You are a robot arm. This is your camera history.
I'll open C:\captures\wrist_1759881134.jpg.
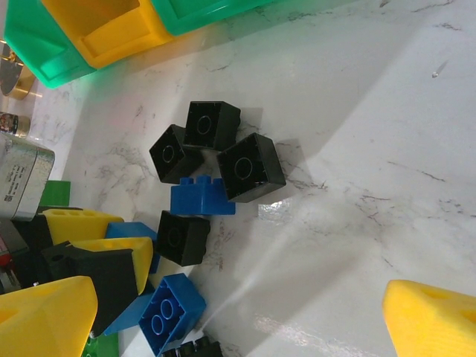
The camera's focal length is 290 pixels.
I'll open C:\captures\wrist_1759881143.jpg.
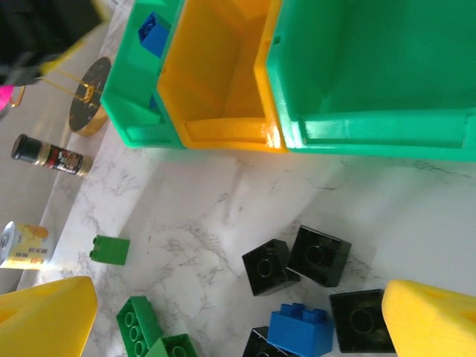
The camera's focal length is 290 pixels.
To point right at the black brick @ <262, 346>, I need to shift 1.5 centimeters to the right and 11.4 centimeters down.
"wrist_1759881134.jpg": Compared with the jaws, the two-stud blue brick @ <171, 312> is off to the left.
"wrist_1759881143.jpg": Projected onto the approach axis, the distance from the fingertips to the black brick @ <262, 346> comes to 6.4 centimeters.
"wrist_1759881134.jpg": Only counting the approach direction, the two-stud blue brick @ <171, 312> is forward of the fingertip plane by 7.8 centimeters.
